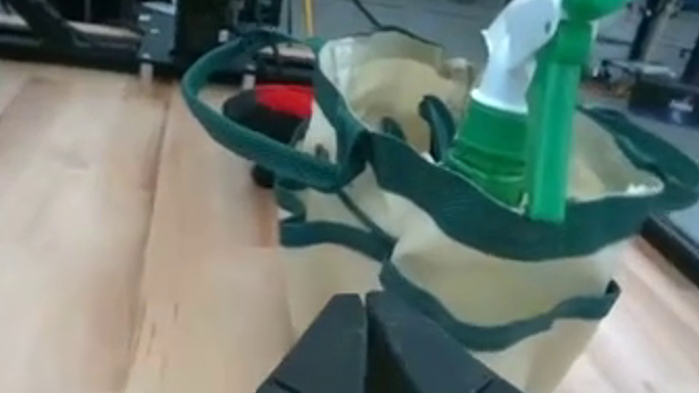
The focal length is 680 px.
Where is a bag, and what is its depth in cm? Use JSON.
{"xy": [392, 225], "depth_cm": 25.0}
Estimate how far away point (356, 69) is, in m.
0.372
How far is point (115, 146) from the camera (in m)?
0.547
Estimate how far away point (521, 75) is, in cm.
22.8
